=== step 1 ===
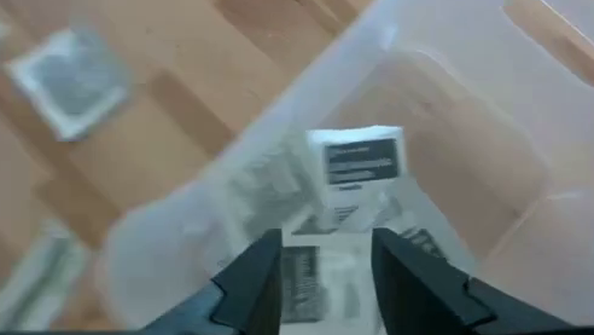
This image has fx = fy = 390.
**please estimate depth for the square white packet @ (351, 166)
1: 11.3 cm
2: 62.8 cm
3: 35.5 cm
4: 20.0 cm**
4: 20.0 cm

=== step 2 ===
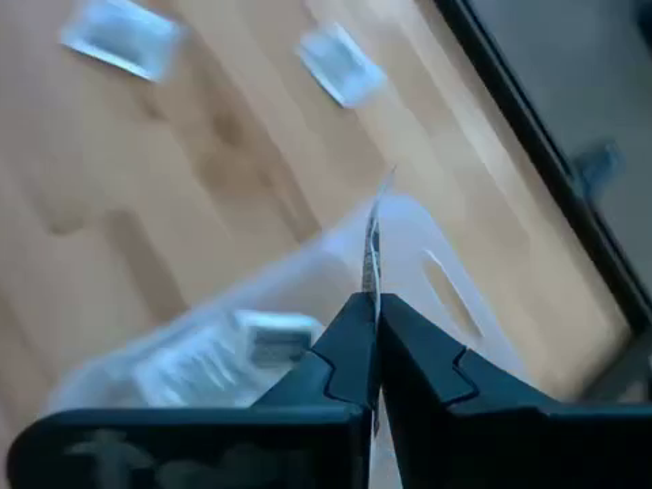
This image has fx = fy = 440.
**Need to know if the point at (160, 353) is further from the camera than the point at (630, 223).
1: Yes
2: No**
2: No

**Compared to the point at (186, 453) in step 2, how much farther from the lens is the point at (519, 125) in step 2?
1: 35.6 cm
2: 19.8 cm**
1: 35.6 cm

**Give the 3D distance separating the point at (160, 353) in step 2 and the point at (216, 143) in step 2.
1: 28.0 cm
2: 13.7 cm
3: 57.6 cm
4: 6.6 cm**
2: 13.7 cm

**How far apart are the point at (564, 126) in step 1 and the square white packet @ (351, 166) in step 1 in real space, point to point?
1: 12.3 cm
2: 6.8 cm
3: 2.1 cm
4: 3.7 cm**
1: 12.3 cm

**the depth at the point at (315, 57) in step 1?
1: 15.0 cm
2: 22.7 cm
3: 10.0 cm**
2: 22.7 cm

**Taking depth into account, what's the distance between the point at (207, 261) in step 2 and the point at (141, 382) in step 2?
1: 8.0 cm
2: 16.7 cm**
1: 8.0 cm

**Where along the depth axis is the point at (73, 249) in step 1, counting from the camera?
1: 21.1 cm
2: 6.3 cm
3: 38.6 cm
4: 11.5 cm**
1: 21.1 cm

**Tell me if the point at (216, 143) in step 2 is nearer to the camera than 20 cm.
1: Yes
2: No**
2: No

